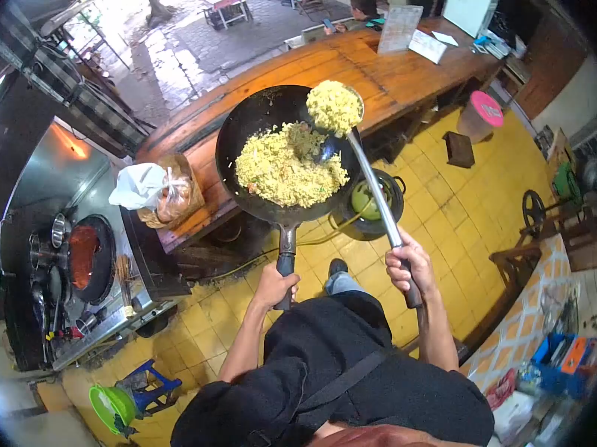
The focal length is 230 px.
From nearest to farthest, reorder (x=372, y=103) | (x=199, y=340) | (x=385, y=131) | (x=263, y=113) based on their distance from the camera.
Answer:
(x=263, y=113), (x=372, y=103), (x=385, y=131), (x=199, y=340)

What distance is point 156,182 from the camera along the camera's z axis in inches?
23.06

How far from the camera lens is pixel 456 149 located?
1.34m

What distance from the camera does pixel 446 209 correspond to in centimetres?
135.1

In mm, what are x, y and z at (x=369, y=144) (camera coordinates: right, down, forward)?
(378, -415, 1117)

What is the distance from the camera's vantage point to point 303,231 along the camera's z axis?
4.674 feet

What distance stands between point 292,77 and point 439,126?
1.30m

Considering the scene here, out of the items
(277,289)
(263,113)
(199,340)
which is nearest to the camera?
(277,289)

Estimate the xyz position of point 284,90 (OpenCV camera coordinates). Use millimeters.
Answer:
(-34, -352, 535)

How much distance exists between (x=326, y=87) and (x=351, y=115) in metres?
0.09

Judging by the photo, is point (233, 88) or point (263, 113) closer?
point (263, 113)

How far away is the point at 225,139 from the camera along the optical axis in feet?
1.76

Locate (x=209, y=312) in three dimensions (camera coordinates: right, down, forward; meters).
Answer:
(-0.577, 0.591, 1.354)

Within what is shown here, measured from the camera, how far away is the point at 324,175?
22.79 inches

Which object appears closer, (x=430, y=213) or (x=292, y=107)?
(x=292, y=107)

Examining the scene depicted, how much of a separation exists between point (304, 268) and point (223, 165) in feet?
3.21

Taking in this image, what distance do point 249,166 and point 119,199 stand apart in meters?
0.38

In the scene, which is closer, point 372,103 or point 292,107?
point 292,107

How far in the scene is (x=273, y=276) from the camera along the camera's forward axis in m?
0.46

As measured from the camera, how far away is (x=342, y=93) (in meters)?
0.46

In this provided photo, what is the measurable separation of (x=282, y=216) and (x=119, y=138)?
0.77 meters

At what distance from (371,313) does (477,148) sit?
5.335 ft

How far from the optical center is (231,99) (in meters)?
0.78
